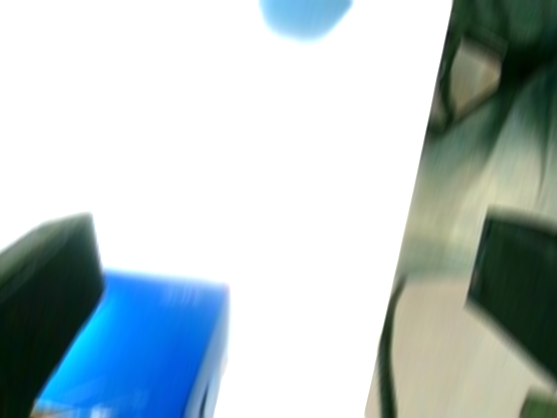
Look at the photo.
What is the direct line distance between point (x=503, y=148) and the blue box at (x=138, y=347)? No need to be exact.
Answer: 40 centimeters
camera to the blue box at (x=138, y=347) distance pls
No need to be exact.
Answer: 25 centimeters
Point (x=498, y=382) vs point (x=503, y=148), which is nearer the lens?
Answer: point (x=503, y=148)
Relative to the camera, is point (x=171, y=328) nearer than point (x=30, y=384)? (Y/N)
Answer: N
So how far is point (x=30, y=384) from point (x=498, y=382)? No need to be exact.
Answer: 126 centimeters
